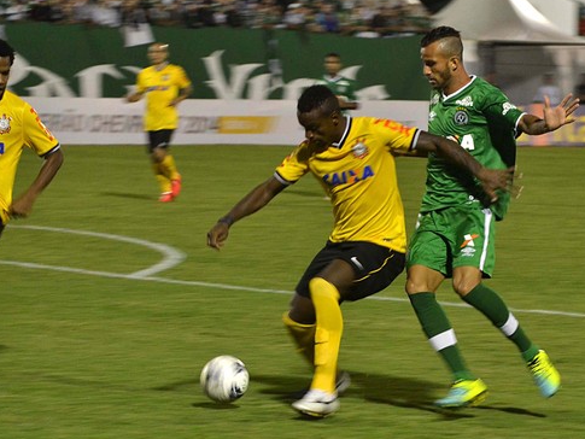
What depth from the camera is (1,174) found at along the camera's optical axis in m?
17.5

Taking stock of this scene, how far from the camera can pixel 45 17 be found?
63.5 meters

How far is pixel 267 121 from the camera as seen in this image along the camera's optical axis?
6390cm

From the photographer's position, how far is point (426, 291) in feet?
49.5

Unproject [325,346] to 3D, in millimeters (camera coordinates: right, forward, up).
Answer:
(177, 14579, -690)

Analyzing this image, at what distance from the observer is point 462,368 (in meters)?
14.8

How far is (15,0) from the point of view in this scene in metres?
63.5

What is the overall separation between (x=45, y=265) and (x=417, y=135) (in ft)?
41.5

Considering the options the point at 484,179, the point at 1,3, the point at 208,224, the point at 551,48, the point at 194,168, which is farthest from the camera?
the point at 551,48

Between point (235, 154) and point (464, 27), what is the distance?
2280 centimetres

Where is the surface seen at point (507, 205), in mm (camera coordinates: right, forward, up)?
(1275, 15970, 82)

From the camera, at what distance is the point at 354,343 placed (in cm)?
1964

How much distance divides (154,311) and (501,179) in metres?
7.85

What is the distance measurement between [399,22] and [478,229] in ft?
204

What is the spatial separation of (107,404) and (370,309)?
748 centimetres

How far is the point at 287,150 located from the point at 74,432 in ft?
157

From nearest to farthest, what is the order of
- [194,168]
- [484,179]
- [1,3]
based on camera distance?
1. [484,179]
2. [194,168]
3. [1,3]

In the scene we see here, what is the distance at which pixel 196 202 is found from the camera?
39.7 m

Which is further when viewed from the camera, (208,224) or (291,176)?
(208,224)

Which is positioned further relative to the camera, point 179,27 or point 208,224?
point 179,27

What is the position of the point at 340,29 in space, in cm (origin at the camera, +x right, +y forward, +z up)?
(133, 7418, 524)

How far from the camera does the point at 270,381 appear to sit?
16.9 m

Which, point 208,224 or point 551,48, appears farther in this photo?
point 551,48
